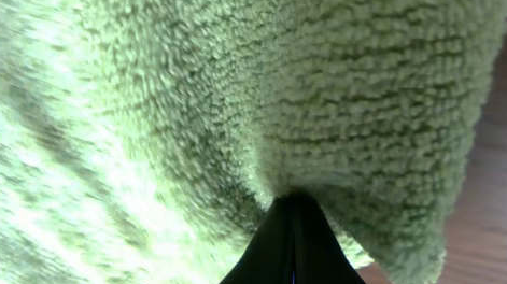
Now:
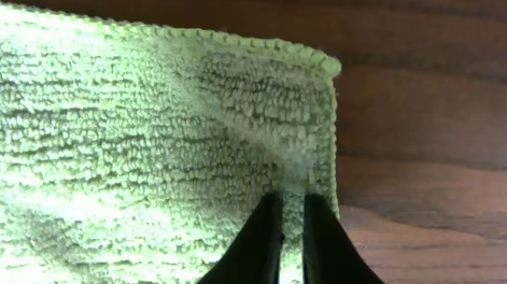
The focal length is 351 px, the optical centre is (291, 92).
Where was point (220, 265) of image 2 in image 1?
on the gripper
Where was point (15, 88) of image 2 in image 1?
out of view
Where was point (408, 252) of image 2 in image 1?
out of view
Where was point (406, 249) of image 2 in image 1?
out of view
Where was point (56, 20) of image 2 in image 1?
out of view
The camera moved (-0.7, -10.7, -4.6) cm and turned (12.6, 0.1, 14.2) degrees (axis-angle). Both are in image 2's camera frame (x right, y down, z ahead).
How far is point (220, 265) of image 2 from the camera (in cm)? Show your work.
In image 1: it moves with the camera, so can't triangulate
Depth by eye ≈ 5.9 cm
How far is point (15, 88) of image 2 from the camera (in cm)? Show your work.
In image 1: out of view, so can't triangulate
Depth by eye ≈ 8.7 cm
